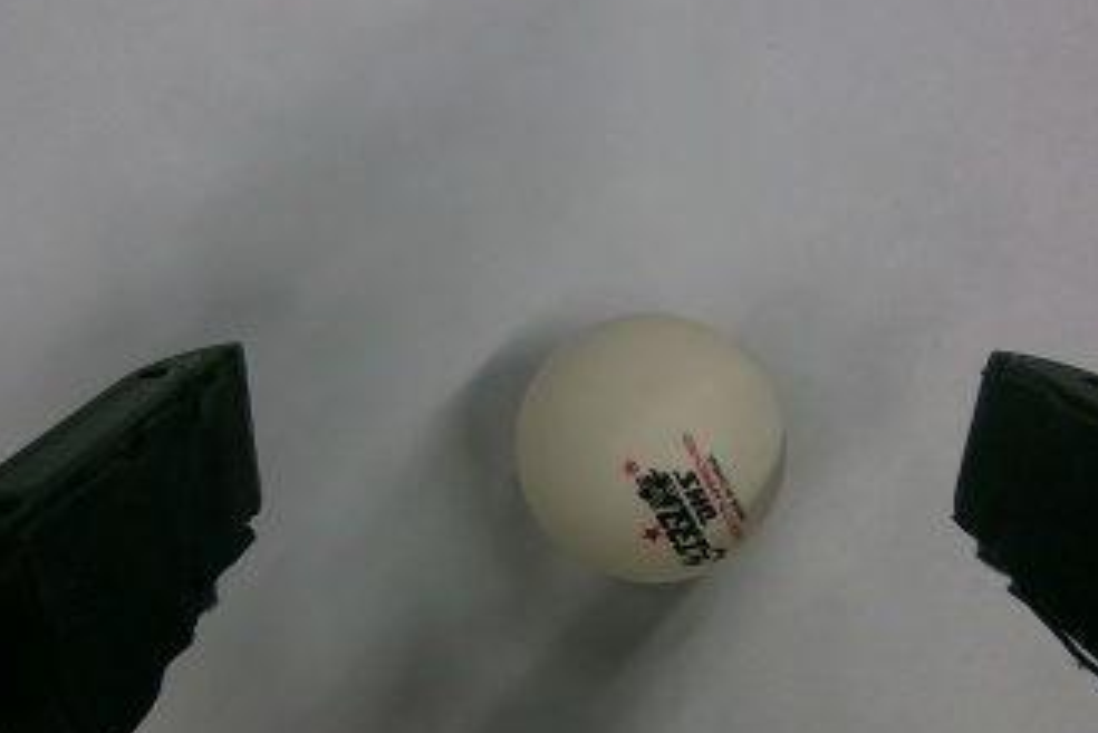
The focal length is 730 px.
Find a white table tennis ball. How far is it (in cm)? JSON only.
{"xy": [651, 440], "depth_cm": 9.0}
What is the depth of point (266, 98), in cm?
13.4
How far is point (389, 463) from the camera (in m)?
0.125
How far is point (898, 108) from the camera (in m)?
0.144
